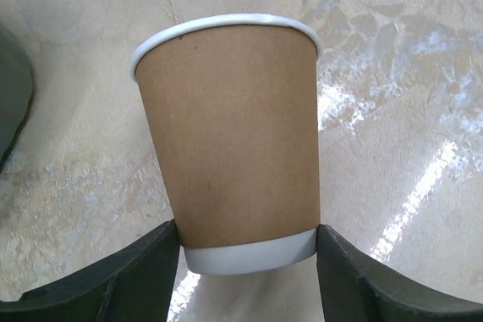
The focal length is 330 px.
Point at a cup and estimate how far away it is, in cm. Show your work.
Location: (227, 82)
Endpoints: (225, 15), (225, 274)
Apparent size = 274 − 15 = 259 px
Real size ≈ 9.2 cm
Depth = focal length × real size ÷ apparent size = 330 × 9.2 ÷ 259 = 11.7 cm
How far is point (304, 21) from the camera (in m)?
0.211
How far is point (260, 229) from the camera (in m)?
0.121
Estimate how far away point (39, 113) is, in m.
0.207
